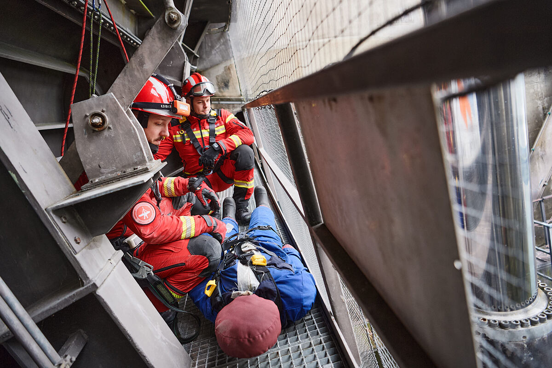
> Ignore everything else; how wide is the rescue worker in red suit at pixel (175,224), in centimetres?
43.4 cm
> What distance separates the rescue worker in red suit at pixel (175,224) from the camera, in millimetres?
1321 mm
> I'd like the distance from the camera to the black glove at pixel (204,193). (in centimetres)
175.8 cm
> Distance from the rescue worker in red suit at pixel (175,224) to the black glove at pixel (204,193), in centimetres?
45.0 cm
